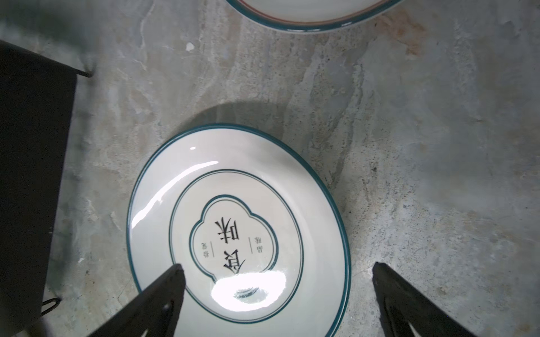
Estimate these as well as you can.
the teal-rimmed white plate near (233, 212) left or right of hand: left
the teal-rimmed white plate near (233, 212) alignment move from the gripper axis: 3.9 cm to the left and 2.7 cm down
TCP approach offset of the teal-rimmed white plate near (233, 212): 7.7 cm
